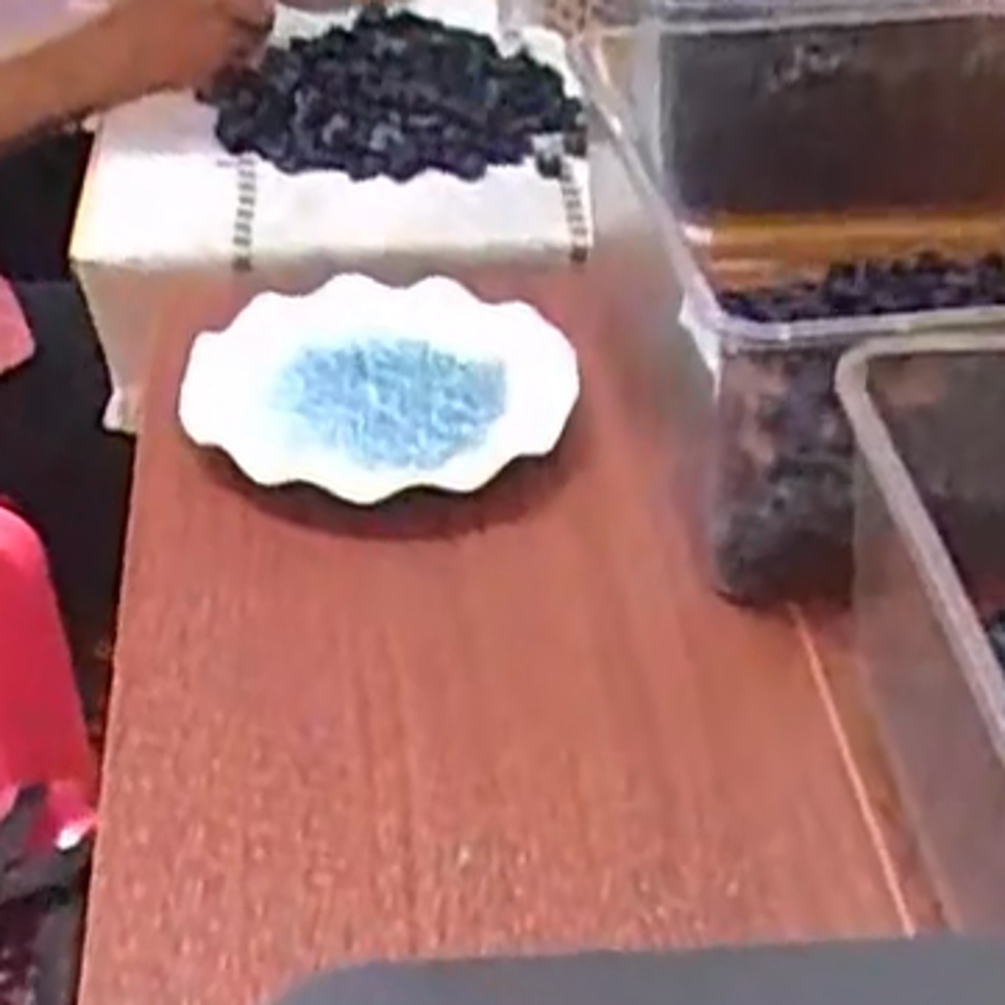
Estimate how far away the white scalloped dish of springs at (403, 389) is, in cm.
85.3
